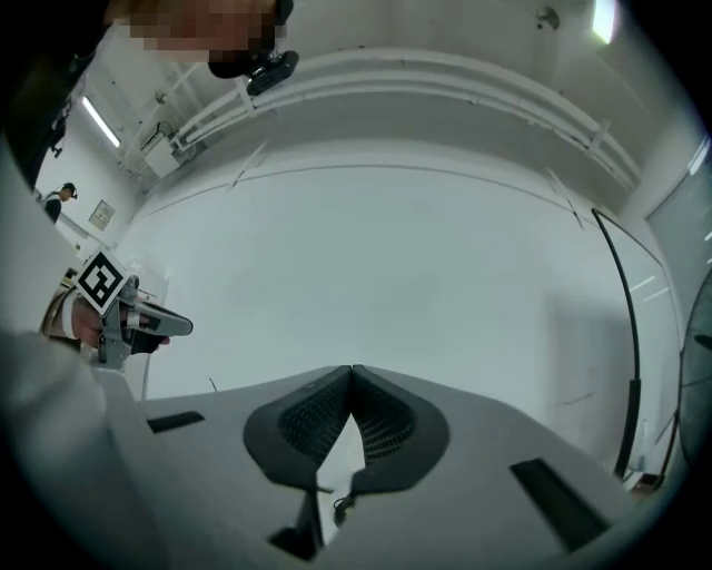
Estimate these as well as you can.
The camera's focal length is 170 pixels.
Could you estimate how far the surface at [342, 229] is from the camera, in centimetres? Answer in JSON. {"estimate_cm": 70.8}
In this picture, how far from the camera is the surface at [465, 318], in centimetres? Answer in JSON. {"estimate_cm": 50.0}
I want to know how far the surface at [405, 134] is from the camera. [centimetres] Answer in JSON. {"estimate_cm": 104.7}
